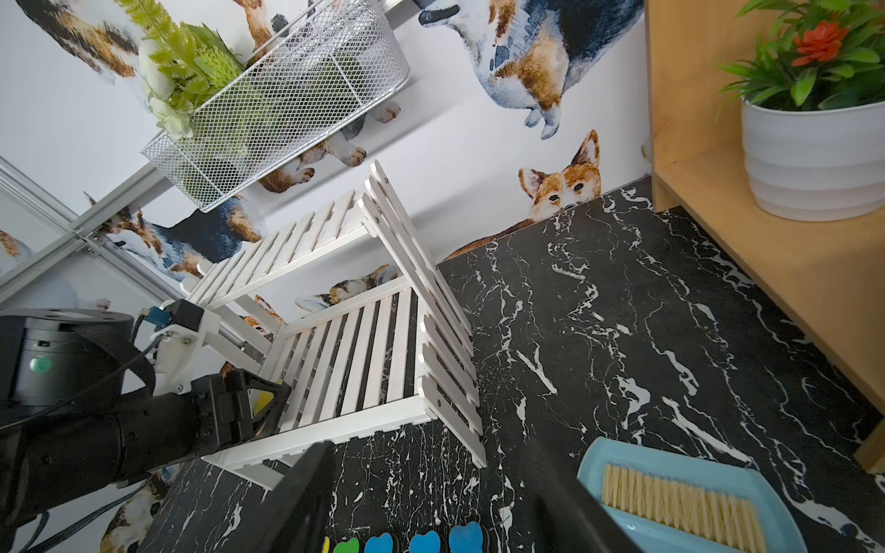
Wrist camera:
### Compute the lateral displacement of the light-blue dustpan located at (717, 477) from the center of the fingertips.
(A) right 251 mm
(B) left 251 mm
A

### For the hand to aim right at the light-blue dustpan located at (717, 477), up or down according to its camera?
(A) down
(B) up
A

### please estimate depth for the light-blue dustpan located at (717, 477)
(A) 439 mm
(B) 270 mm
B

